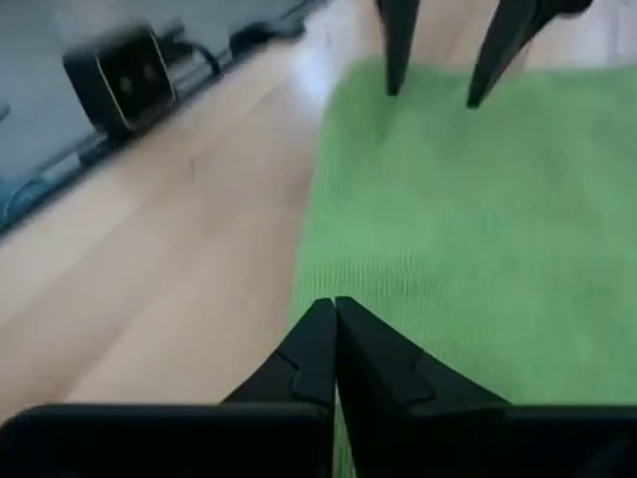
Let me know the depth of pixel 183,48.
roughly 27.4cm
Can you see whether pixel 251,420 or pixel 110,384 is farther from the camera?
pixel 110,384
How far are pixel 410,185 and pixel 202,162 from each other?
roughly 10.8cm
